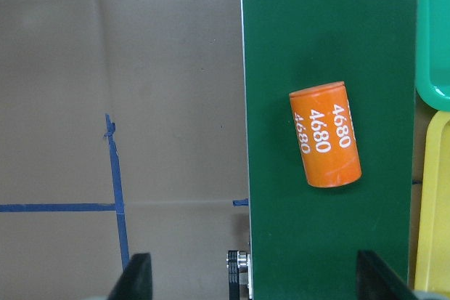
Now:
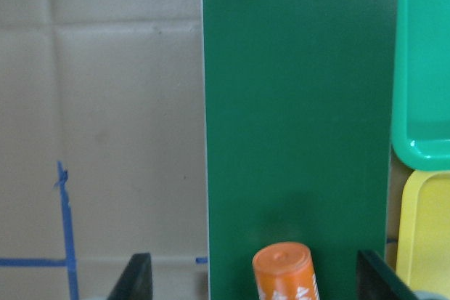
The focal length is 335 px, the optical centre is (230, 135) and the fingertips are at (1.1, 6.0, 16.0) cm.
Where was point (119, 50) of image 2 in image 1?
[159, 10]
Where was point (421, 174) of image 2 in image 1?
[444, 115]
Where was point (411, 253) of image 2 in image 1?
[435, 192]
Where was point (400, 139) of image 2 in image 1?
[423, 82]
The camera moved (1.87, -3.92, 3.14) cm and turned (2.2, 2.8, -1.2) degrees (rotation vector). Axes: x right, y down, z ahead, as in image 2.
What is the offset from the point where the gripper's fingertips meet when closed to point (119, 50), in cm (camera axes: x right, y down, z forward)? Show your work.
In image 1: (159, 10)
Lens distortion: small
With the camera's turn undone = (159, 10) rotated by (-2.2, -2.8, 1.2) degrees = (145, 22)
Shift in y = 22 - 50 = -28 px
Pixels from centre = 22 - 135 = -113 px
Depth = (focal length * move down - pixels from centre * move ahead) / shift = (335 * (-3.92) - (-113) * 3.14) / (-28) = (-1313.2 - (-354.82)) / (-28) = -958.38 / (-28) = 34.2 cm
Right of the camera = (x - centre x) * depth / focal length = (119 - 230) * 34.2 / 335 = -11.3 cm
Down from the camera = (y - centre y) * depth / focal length = (50 - 135) * 34.2 / 335 = -8.7 cm
Offset = (right, down, depth) - fingertips = (-11.3, -8.7, 34.2) - (1.1, 6.0, 16.0) = (-12.4, -14.7, 18.2) cm
Between the fingers? no
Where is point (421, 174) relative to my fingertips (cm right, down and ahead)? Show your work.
In image 1: (444, 115)
Lens distortion: small
With the camera's turn undone = (444, 115) rotated by (-2.2, -2.8, 1.2) degrees = (422, 132)
Shift in y = 132 - 174 = -42 px
Pixels from centre = 132 - 135 = -3 px
Depth = (focal length * move down - pixels from centre * move ahead) / shift = (335 * (-3.92) - (-3) * 3.14) / (-42) = (-1313.2 - (-9.42)) / (-42) = -1303.78 / (-42) = 31.0 cm
Right of the camera = (x - centre x) * depth / focal length = (421 - 230) * 31.0 / 335 = 17.7 cm
Down from the camera = (y - centre y) * depth / focal length = (174 - 135) * 31.0 / 335 = 3.6 cm
Offset = (right, down, depth) - fingertips = (17.7, 3.6, 31.0) - (1.1, 6.0, 16.0) = (16.6, -2.4, 15.0) cm
Between the fingers? no
